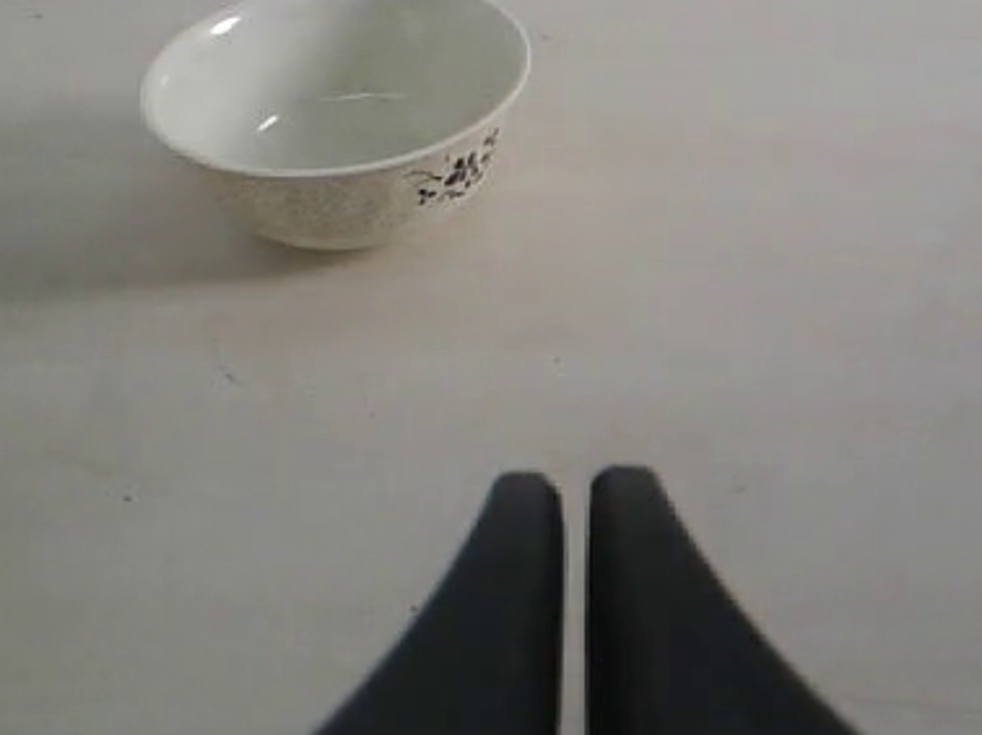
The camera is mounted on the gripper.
The white bowl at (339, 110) lies ahead of the gripper tips, along the gripper axis, by 36 cm.
